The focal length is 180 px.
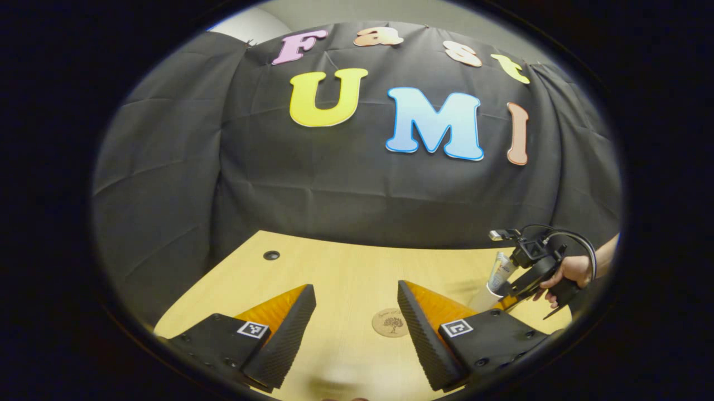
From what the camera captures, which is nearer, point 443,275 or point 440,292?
point 440,292

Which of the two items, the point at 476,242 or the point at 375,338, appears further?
the point at 476,242

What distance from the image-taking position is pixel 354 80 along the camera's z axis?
60.1 cm

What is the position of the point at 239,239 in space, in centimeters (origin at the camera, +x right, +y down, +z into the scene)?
(-71.7, 24.3, 89.7)

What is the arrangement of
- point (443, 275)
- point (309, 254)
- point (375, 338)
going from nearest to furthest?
1. point (375, 338)
2. point (443, 275)
3. point (309, 254)

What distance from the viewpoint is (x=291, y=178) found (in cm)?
74.2

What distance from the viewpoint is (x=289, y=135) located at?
693 mm

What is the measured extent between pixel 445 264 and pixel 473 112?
0.717 metres

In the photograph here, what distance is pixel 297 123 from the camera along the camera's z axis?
0.679 meters

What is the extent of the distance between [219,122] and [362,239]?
111.9 centimetres

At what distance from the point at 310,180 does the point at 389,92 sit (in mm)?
542

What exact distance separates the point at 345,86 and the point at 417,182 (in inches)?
22.14

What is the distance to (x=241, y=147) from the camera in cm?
74.3

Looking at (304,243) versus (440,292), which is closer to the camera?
(440,292)

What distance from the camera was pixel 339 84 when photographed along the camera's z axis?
618 mm

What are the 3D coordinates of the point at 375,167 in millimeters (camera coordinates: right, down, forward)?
(68, -164, 677)

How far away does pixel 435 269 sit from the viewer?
1.791 ft

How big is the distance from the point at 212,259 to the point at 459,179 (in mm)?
1439

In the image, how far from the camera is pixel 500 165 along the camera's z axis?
0.574 metres

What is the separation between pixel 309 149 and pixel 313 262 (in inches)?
19.89

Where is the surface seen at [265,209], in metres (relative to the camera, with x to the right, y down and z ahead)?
(-0.460, 0.029, 0.806)

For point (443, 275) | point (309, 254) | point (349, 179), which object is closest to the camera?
point (443, 275)

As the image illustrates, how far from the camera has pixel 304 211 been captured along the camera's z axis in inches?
30.39
